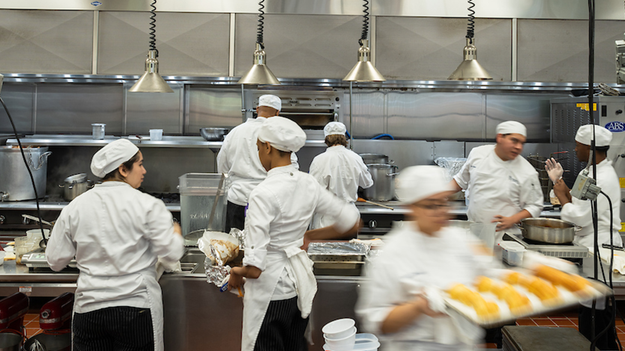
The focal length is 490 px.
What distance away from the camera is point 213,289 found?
8.59 feet

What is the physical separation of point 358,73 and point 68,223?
2076 millimetres

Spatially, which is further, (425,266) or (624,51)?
(425,266)

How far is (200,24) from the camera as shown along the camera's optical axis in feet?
16.3

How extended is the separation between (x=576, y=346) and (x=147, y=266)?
199 cm

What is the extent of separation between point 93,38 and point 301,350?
3977 mm

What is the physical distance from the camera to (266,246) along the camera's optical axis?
2212 mm

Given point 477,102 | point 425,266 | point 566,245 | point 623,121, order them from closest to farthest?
point 425,266
point 566,245
point 623,121
point 477,102

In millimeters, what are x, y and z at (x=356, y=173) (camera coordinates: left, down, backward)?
(-405, -23, -4482)

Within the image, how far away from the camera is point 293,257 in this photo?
2.34m

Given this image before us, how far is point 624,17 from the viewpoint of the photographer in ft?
15.9

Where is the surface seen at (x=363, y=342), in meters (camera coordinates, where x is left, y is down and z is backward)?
(-0.18, 0.58, -1.71)

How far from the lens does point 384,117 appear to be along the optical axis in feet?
18.4

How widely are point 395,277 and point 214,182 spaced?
1767 mm

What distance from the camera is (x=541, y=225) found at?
2832 mm

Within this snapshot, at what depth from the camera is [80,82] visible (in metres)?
5.49

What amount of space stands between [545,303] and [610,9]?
461 centimetres

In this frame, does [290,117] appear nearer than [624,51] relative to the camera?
No

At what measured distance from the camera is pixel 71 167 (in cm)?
542

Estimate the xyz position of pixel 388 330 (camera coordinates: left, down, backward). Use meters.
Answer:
(-0.24, 0.49, -1.55)

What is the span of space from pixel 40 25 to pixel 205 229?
3269mm

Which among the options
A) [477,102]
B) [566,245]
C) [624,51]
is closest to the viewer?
[624,51]

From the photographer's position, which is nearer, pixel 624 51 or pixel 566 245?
pixel 624 51
